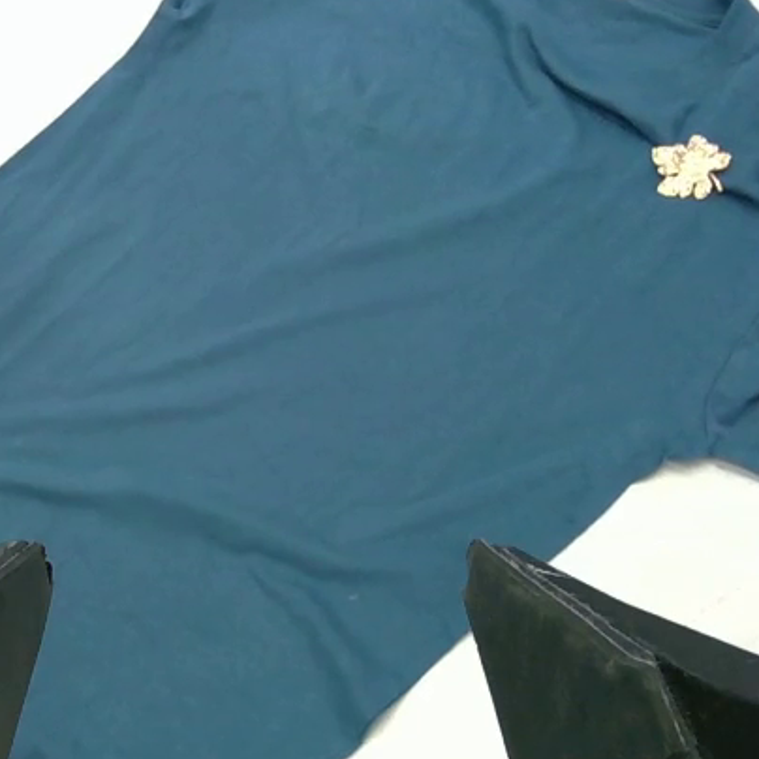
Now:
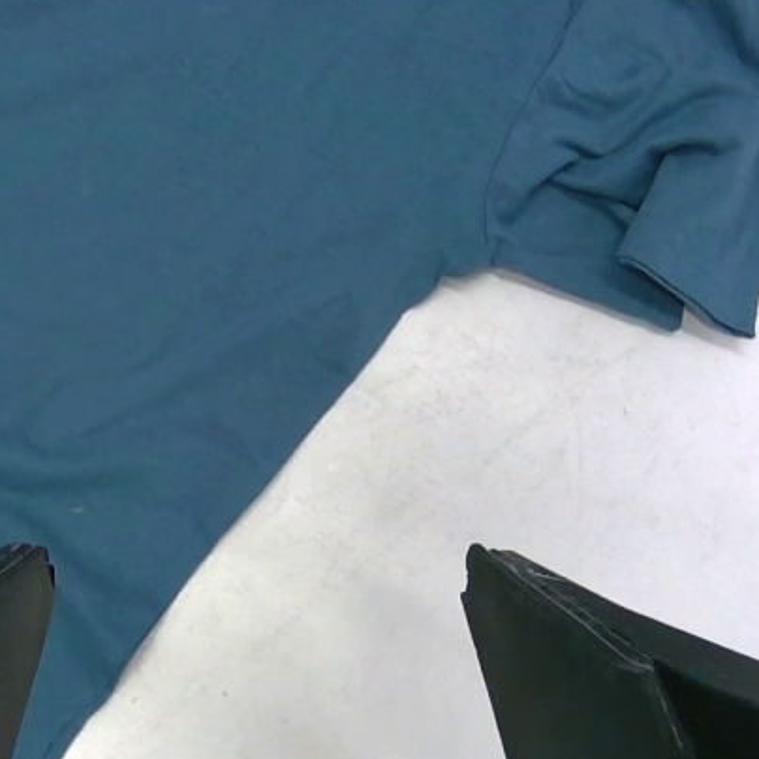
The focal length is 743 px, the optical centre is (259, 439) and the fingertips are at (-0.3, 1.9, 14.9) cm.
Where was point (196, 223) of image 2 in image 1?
[469, 402]
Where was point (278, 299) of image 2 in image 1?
[527, 463]
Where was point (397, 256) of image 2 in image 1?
[626, 440]
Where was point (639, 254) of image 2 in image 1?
out of view
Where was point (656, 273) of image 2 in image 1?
out of view
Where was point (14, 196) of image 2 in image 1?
[340, 372]
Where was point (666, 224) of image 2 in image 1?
out of view
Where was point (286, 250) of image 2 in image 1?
[536, 428]
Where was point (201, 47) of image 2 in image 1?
[485, 284]
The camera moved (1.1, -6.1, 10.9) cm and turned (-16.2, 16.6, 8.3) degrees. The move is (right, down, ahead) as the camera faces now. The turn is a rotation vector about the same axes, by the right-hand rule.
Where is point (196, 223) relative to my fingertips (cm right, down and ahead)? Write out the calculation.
In image 1: (469, 402)
Lens distortion: small
With the camera's turn undone = (469, 402) rotated by (16.2, -16.6, -8.3) degrees = (230, 172)
Parallax in y = 172 - 223 = -51 px
Pixels from centre = 172 - 439 = -267 px
Depth = (focal length * move down - pixels from centre * move ahead) / parallax = (743 * (-6.1) - (-267) * 10.9) / (-51) = (-4532.3 - (-2910.3)) / (-51) = -1622 / (-51) = 31.8 cm
Right of the camera = (x - centre x) * depth / focal length = (196 - 259) * 31.8 / 743 = -2.7 cm
Down from the camera = (y - centre y) * depth / focal length = (223 - 439) * 31.8 / 743 = -9.2 cm
From the fingertips = (right, down, depth) - fingertips = (-2.7, -9.2, 31.8) - (-0.3, 1.9, 14.9) = (-2.4, -11.1, 16.9) cm
Would the fingertips close on that exact spot? no
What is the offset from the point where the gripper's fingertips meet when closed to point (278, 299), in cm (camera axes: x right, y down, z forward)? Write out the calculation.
In image 1: (527, 463)
Lens distortion: small
With the camera's turn undone = (527, 463) rotated by (16.2, -16.6, -8.3) degrees = (291, 230)
Parallax in y = 230 - 299 = -69 px
Pixels from centre = 230 - 439 = -209 px
Depth = (focal length * move down - pixels from centre * move ahead) / parallax = (743 * (-6.1) - (-209) * 10.9) / (-69) = (-4532.3 - (-2278.1)) / (-69) = -2254.2 / (-69) = 32.7 cm
Right of the camera = (x - centre x) * depth / focal length = (278 - 259) * 32.7 / 743 = 0.8 cm
Down from the camera = (y - centre y) * depth / focal length = (299 - 439) * 32.7 / 743 = -6.2 cm
From the fingertips = (right, down, depth) - fingertips = (0.8, -6.2, 32.7) - (-0.3, 1.9, 14.9) = (1.1, -8.1, 17.8) cm
Would the fingertips close on that exact spot? no
